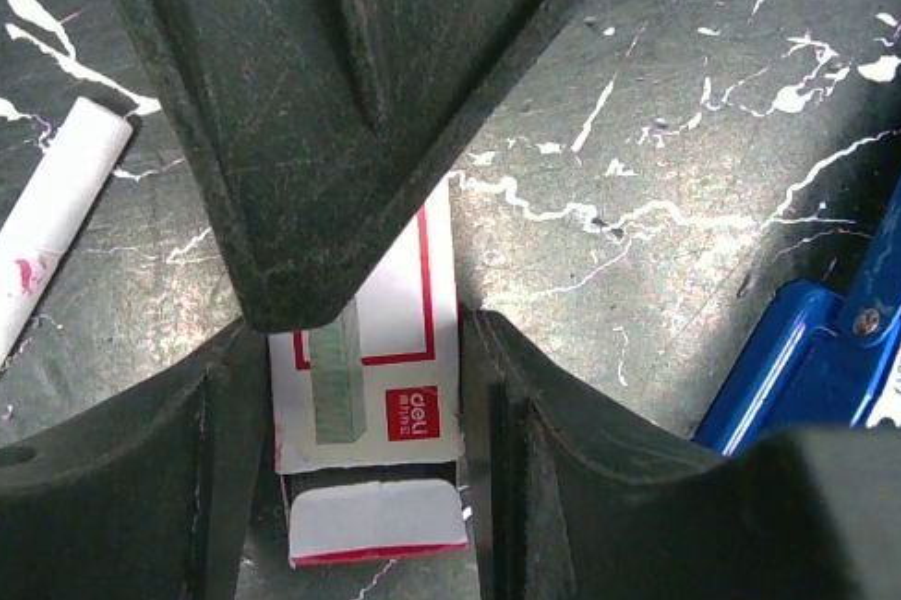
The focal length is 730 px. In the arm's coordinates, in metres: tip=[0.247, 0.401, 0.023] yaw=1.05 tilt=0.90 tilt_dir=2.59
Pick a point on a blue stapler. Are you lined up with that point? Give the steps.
Blue stapler: pixel (900, 353)
Where the gripper would land if lowered straight down: (368, 323)
Offset right in the picture ≈ 0.098 m
Offset up in the picture ≈ -0.004 m
Picture right, in the arm's axes = (cos(yaw), sin(yaw)) = (cos(1.05), sin(1.05)) = (0.498, 0.867)
Picture up, in the arm's axes = (-sin(yaw), cos(yaw)) = (-0.867, 0.498)
Move = offset right * picture right + offset up * picture up = 0.098 * (0.498, 0.867) + (-0.004) * (-0.867, 0.498) = (0.052, 0.083) m
Goal = tip + move = (0.247, 0.401) + (0.052, 0.083) = (0.299, 0.484) m
Distance to move = sqrt(0.052^2 + 0.083^2) = 0.098 m
Lined up (within 0.02 m)? 0.098 >= 0.02, so no
